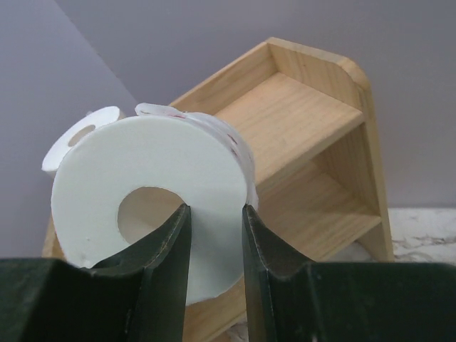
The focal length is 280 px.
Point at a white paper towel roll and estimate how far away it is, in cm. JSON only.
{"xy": [107, 115], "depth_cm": 32.2}
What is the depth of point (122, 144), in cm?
13.0
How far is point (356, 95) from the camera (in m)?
0.302
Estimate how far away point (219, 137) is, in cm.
13.9
